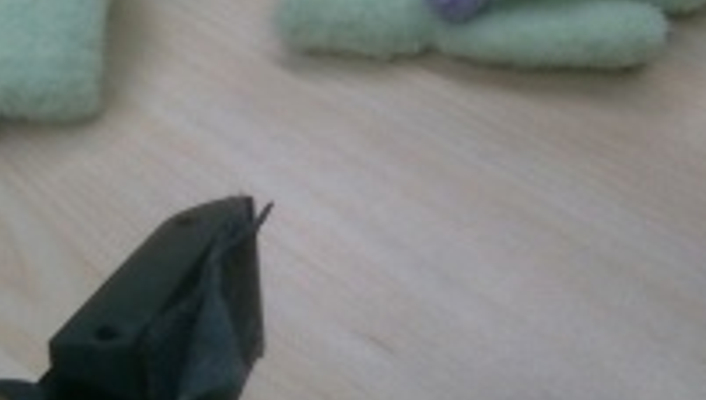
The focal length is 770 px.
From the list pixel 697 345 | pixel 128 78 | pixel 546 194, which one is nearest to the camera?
pixel 697 345

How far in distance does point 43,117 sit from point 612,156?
0.131m

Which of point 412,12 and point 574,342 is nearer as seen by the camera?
point 574,342

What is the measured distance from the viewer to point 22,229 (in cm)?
18.0

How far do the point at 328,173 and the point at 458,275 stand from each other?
39mm

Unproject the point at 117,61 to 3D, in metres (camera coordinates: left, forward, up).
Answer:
(0.060, 0.203, 0.036)

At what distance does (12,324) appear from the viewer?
0.167 meters

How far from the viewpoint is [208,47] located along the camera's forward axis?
19.9 centimetres

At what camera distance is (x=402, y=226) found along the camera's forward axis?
0.160m

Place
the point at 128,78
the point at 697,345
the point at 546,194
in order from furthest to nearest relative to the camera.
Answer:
1. the point at 128,78
2. the point at 546,194
3. the point at 697,345

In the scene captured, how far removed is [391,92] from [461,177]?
30mm

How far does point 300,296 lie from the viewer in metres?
0.156

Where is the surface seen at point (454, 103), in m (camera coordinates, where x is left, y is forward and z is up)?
(-0.024, 0.174, 0.022)

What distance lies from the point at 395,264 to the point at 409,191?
18mm

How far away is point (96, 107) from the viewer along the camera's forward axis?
192mm

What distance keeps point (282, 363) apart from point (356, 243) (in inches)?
1.12

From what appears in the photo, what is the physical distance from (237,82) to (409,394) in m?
0.091

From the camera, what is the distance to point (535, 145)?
0.537ft

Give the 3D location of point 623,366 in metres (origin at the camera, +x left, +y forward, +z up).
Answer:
(-0.049, 0.134, -0.030)

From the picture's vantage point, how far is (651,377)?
5.21 inches

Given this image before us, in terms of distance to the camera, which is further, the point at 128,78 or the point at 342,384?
the point at 128,78

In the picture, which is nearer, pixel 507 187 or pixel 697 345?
pixel 697 345

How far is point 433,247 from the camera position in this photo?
0.156 metres
